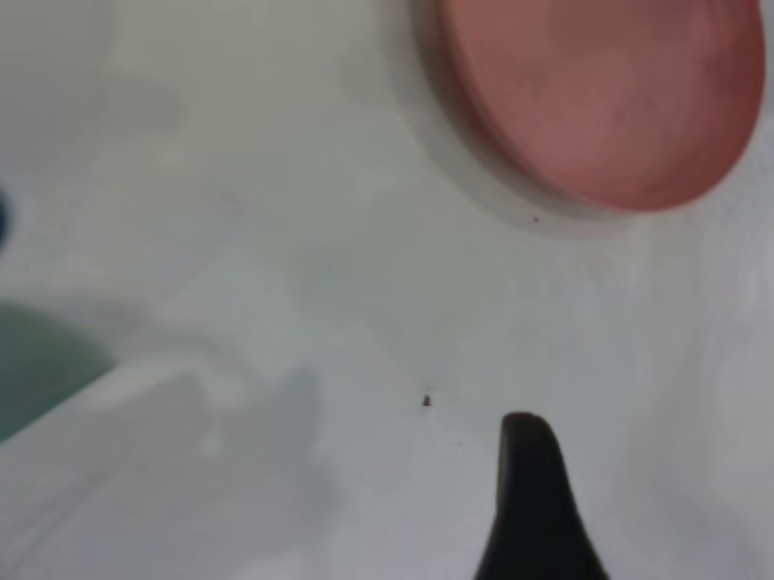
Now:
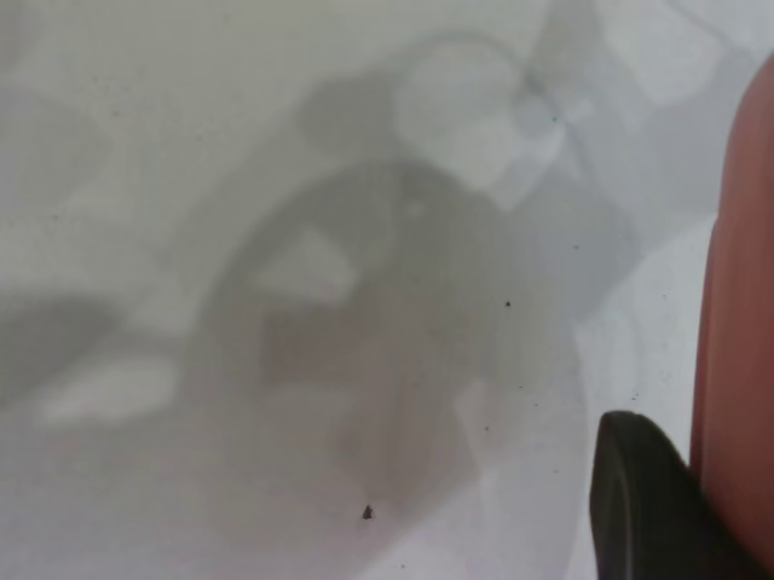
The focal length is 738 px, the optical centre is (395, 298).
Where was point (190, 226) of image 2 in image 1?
[256, 179]
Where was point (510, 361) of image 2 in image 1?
[536, 275]
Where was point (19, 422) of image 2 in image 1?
[143, 344]
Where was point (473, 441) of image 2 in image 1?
[507, 344]
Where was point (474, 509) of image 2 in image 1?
[513, 400]
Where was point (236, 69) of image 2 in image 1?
[279, 42]
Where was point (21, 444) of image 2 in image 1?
[146, 361]
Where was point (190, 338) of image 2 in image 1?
[265, 272]
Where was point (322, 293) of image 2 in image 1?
[368, 227]
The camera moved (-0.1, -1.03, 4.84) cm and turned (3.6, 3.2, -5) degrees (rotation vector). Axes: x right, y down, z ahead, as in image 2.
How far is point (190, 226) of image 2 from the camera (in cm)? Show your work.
In image 1: (256, 179)
Lens distortion: small
With the camera's turn undone = (256, 179) rotated by (-3.6, -3.2, 5) degrees = (223, 212)
Shift in x = 223 - 190 = 33 px
Pixels from centre = 223 - 395 = -172 px
Depth = (focal length * move right - pixels from centre * move ahead) / shift = (738 * (-0.1) - (-172) * 4.84) / 33 = (-73.8 - (-832.48)) / 33 = 758.68 / 33 = 23.0 cm
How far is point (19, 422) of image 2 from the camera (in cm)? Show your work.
In image 1: (143, 344)
Lens distortion: small
With the camera's turn undone = (143, 344) rotated by (-3.6, -3.2, 5) degrees = (89, 368)
Shift in x = 89 - 19 = 70 px
Pixels from centre = 89 - 395 = -306 px
Depth = (focal length * move right - pixels from centre * move ahead) / shift = (738 * (-0.1) - (-306) * 4.84) / 70 = (-73.8 - (-1481.04)) / 70 = 1407.24 / 70 = 20.1 cm
